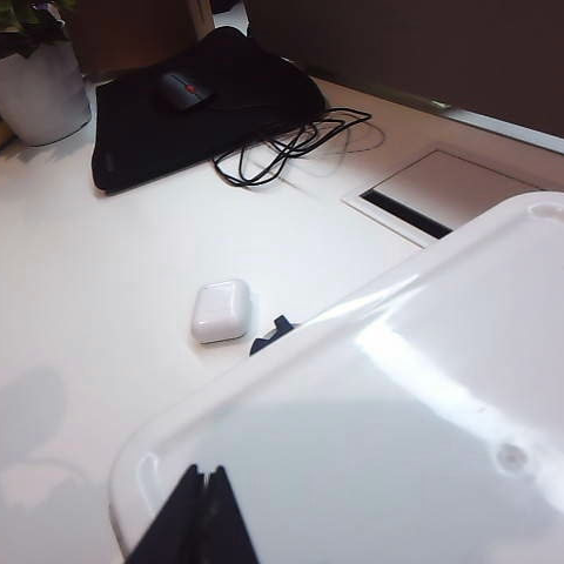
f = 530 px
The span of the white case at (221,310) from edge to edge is 4 cm.
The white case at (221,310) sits 40 cm from the camera.
